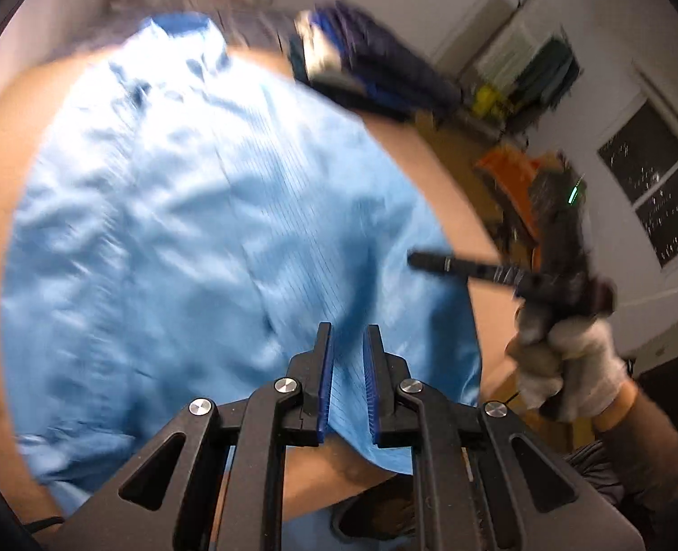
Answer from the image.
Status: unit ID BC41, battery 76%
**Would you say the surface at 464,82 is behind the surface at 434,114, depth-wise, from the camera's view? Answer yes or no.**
yes

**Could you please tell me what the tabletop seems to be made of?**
Wood, or a wood-look material

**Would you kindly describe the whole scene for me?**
A light-blue shirt is spread out on a tan tabletop, with a pile of dark folded fabric at the far end. The black jaws of a gripper are in the foreground, and on the right a gloved hand holds another dark handheld device. A dark window and some clutter are visible in the background.

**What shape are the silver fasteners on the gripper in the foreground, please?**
Round

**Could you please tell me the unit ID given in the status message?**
BC41

